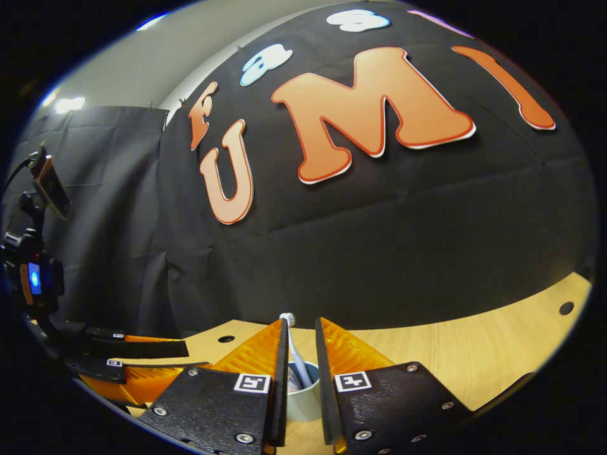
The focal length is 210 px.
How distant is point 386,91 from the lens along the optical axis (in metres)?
0.266

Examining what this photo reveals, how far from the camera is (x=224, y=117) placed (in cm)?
53.6

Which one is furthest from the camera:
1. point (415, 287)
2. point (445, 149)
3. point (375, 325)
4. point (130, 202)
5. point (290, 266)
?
point (130, 202)

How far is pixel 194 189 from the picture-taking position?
0.691 metres

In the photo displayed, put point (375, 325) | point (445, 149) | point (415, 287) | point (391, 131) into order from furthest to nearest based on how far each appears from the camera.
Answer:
point (375, 325), point (415, 287), point (391, 131), point (445, 149)

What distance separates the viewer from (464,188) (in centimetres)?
24.5

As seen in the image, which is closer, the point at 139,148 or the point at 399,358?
the point at 399,358

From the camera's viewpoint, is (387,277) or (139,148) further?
(139,148)

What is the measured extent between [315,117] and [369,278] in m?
0.381

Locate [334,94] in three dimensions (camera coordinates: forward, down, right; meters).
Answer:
(0.322, -0.302, 0.064)

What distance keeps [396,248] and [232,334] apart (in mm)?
536

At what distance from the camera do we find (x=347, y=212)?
1.223 feet

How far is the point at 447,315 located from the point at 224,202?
669 millimetres

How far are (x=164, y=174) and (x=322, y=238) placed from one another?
2.741ft

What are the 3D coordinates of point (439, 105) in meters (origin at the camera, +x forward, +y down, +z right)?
(0.222, -0.236, 0.231)

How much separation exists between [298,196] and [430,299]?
1.173 ft

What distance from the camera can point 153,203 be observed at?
2.533 ft

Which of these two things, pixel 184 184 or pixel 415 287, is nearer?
pixel 415 287

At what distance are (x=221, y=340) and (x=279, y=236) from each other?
1.288ft

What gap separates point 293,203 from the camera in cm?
43.8

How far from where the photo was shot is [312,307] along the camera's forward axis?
0.458 meters

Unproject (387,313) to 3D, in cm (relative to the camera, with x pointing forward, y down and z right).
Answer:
(36.2, 20.1, 17.6)

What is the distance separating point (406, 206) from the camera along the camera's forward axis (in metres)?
0.310
